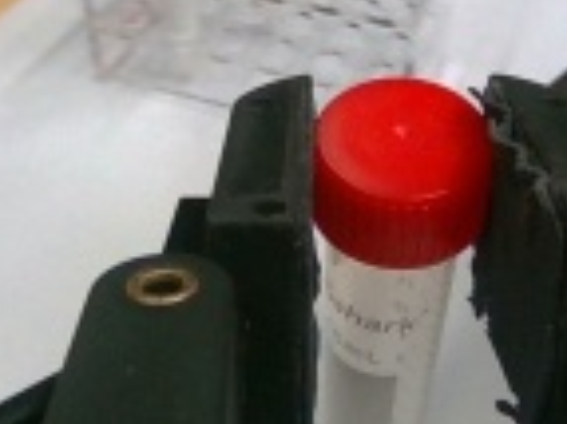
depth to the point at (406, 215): 8.8 centimetres.
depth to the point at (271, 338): 7.8 centimetres.
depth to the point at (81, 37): 44.1 centimetres.
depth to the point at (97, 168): 37.4 centimetres.
